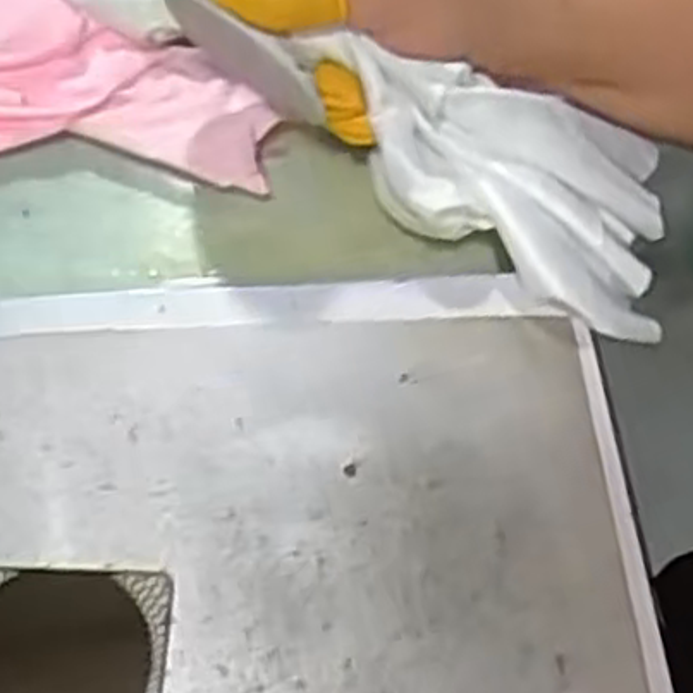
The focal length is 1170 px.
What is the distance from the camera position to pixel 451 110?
0.35 metres

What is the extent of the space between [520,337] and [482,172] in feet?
0.17

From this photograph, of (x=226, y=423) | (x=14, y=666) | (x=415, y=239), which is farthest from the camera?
(x=415, y=239)

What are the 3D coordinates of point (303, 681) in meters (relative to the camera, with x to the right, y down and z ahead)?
(-0.011, 0.083, 0.298)

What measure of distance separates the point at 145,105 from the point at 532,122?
0.13 meters

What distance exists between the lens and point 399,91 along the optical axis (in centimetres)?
35.7

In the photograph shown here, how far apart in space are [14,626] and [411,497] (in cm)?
10.9

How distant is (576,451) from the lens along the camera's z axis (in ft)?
1.09

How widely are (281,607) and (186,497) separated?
4.1 cm

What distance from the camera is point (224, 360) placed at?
1.140 ft

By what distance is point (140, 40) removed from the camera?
1.342ft

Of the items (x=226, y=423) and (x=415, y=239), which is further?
(x=415, y=239)

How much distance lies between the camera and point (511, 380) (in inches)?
13.59

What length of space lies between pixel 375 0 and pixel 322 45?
0.02 meters

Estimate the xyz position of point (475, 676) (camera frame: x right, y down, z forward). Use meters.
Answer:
(0.032, 0.081, 0.299)

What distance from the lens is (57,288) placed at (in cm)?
36.5

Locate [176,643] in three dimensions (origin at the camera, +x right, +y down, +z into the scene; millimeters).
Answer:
(-43, 75, 303)

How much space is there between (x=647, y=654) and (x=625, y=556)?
0.083 ft

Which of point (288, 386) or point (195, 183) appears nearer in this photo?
point (288, 386)

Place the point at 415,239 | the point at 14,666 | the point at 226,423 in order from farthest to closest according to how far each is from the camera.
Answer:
1. the point at 415,239
2. the point at 226,423
3. the point at 14,666

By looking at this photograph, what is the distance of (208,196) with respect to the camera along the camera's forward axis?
38.3cm

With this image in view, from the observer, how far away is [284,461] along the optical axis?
331mm

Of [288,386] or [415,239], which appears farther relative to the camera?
[415,239]
